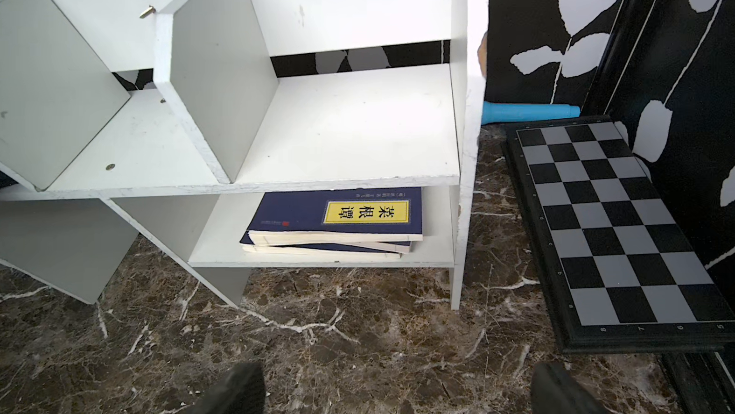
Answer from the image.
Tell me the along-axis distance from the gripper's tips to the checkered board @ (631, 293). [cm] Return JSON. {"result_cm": 22.1}
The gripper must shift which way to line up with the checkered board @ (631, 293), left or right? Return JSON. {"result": "right"}
